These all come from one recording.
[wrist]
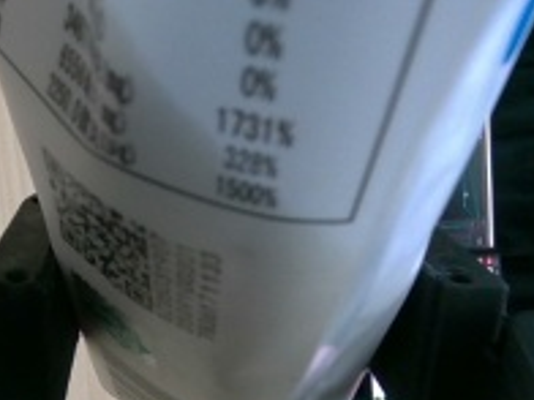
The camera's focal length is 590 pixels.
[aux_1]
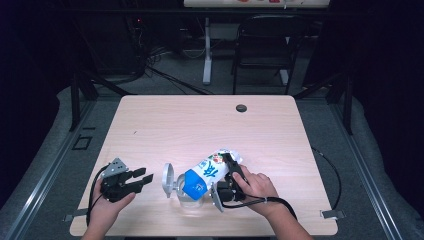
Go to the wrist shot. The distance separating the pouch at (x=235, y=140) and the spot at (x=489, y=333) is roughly 4.6 centimetres.
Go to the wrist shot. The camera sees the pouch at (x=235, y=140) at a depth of 5.1 centimetres.
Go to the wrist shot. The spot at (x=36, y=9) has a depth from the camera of 5.1 centimetres.
